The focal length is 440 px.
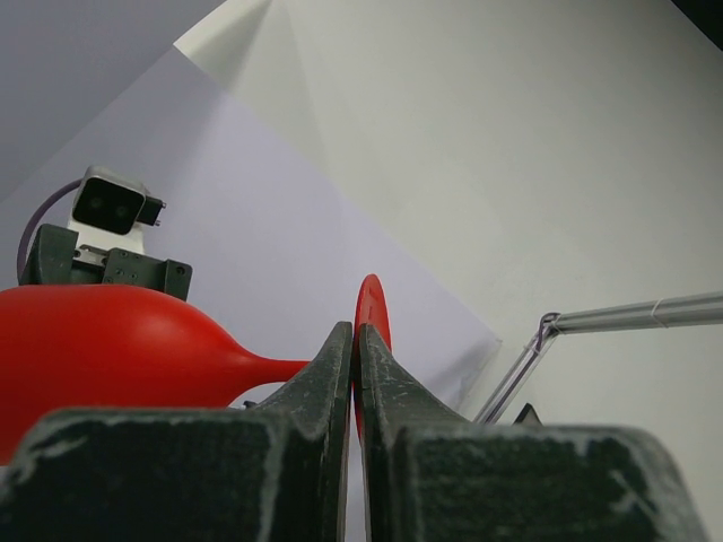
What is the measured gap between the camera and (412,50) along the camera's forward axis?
1.112 metres

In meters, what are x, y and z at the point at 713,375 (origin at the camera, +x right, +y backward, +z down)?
(0.959, -1.188, 0.276)

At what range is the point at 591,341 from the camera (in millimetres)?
1125

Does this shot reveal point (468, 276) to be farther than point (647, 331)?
No

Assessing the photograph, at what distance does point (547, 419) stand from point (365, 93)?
91.1 cm

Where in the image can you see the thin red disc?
(373,323)

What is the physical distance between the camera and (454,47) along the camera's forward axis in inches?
44.78

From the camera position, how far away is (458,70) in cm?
113.4

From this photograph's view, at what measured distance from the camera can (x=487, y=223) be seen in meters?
1.114

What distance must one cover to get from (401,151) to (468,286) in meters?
0.367

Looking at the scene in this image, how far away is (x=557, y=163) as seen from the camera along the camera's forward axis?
1.168 metres

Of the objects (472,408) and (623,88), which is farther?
(623,88)

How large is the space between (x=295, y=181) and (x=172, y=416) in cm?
97.8

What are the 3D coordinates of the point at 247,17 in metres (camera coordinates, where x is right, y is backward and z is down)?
(-0.266, -1.037, -0.607)

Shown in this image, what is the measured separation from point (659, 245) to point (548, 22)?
0.686 metres

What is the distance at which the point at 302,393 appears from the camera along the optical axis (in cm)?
8.5

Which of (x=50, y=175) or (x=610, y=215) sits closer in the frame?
(x=50, y=175)

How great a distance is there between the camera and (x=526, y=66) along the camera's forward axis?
1.177m
